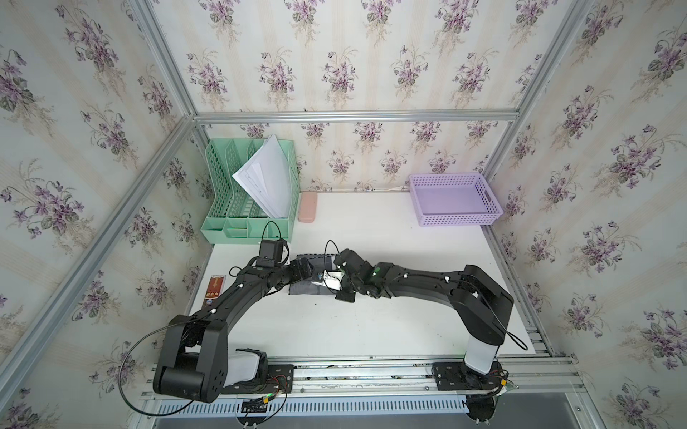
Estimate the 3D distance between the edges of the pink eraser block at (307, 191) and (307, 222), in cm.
17.9
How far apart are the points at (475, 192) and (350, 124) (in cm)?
66.9
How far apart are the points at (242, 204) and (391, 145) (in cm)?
70.1
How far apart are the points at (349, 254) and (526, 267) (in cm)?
73.3
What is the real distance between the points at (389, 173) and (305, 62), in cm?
57.7
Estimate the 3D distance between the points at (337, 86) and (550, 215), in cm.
84.4
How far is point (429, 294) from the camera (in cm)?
53.6
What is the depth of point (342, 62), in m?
0.860
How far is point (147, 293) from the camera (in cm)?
76.4
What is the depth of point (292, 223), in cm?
109.9
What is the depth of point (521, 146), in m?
0.996
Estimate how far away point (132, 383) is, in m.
0.699
